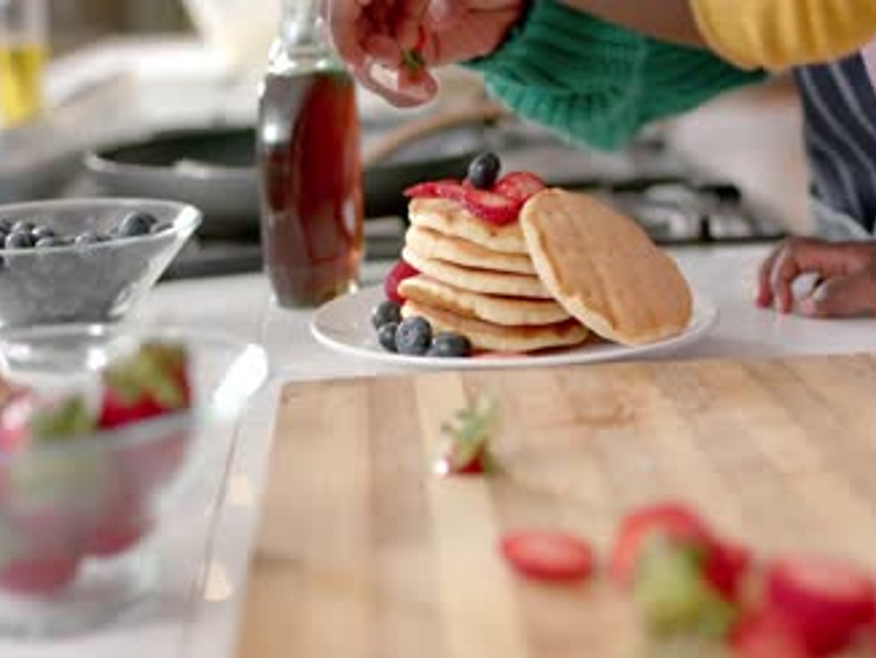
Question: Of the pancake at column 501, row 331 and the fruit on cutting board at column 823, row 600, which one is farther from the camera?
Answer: It would be the pancake.

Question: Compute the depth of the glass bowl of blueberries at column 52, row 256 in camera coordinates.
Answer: It's roughly 132.4 centimetres from the lens.

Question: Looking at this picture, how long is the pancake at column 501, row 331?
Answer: Roughly 8.8 centimetres.

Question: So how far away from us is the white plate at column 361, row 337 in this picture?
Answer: Maybe 136.2 centimetres.

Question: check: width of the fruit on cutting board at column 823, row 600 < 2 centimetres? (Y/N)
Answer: N

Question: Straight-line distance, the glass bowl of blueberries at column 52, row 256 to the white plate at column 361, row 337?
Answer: About 16.3 centimetres apart.

